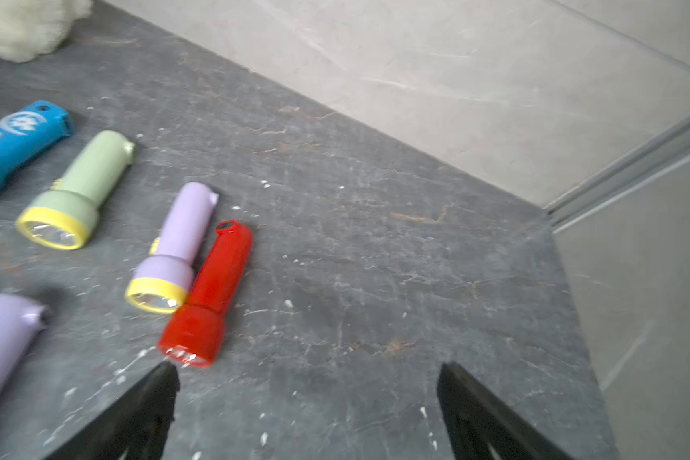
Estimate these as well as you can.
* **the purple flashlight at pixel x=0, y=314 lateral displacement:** 8.9 inches to the left
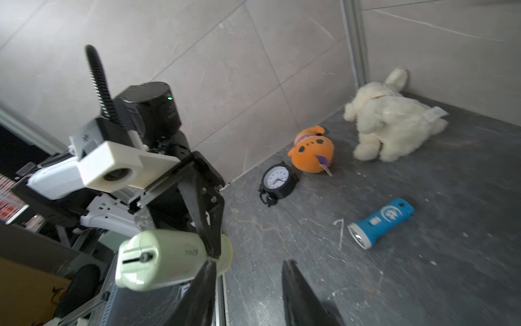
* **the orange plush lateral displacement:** 6.1 inches to the right
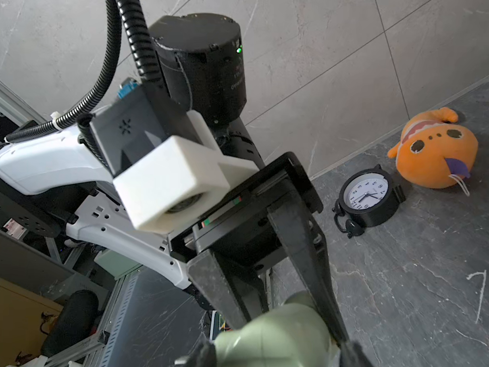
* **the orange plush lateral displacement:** 9.1 inches to the right
